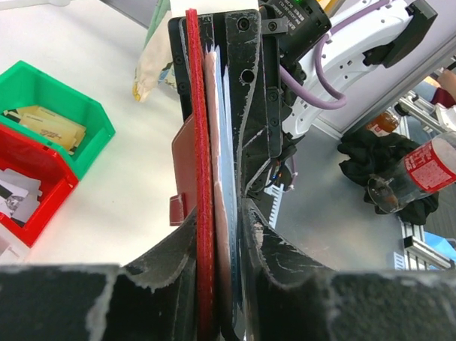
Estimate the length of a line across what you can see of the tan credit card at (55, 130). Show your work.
Actual size ≈ 9.2 cm
Edges: (25, 114), (75, 141)
Apparent size = √((75 - 25)² + (141 - 114)²) = 57 px
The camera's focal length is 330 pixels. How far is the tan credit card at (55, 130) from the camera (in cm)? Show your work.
Depth = focal length · actual size / apparent size = 330 · 9.2 / 57 = 53.3 cm
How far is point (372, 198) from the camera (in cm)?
84.6
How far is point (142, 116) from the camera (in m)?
0.667
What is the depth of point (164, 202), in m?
0.587
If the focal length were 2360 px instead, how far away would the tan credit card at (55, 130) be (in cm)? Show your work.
Depth = focal length · actual size / apparent size = 2360 · 9.2 / 57 = 380.9 cm
